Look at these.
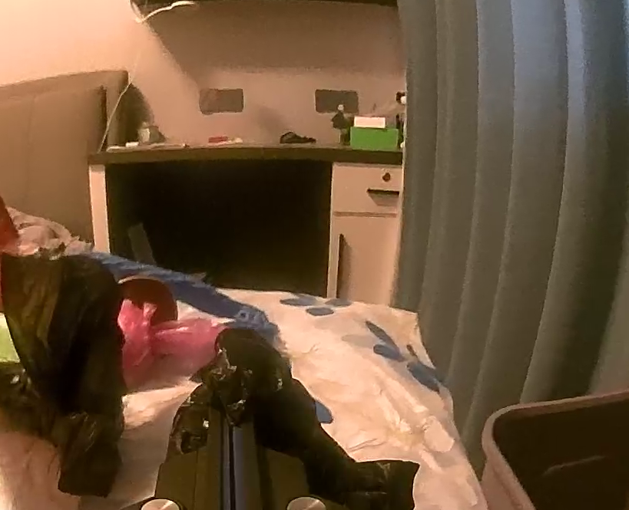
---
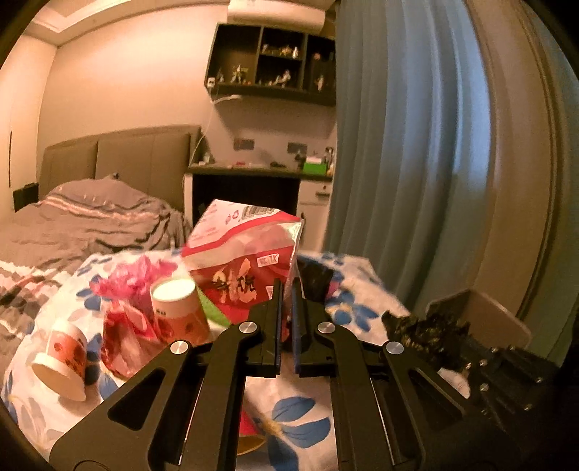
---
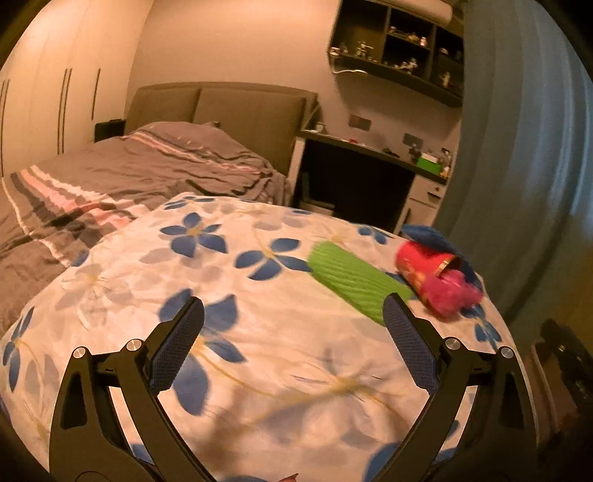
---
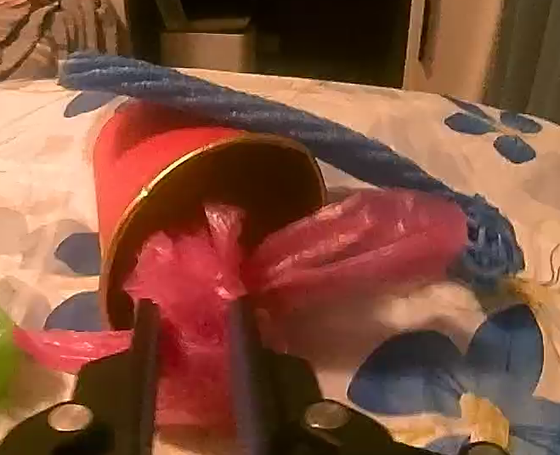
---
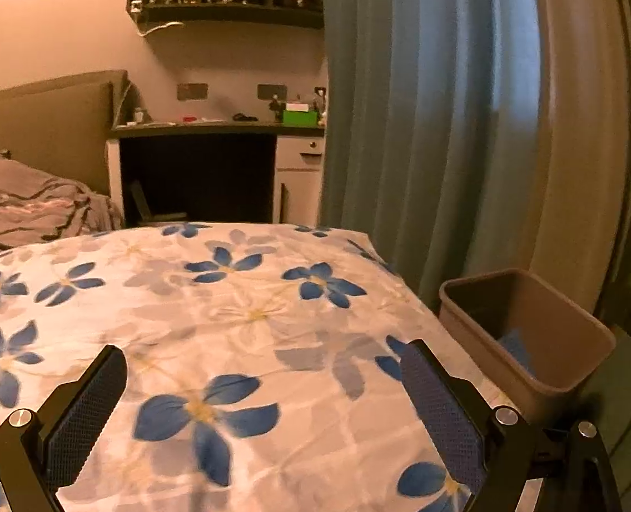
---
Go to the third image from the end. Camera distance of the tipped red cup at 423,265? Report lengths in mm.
257 mm.
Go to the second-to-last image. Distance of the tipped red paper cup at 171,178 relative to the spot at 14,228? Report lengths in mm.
115 mm.
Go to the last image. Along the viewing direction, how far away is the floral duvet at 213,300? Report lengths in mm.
345 mm.
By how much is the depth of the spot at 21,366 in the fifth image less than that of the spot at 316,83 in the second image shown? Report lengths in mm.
1288 mm.
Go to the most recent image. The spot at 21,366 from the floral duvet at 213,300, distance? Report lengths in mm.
211 mm.
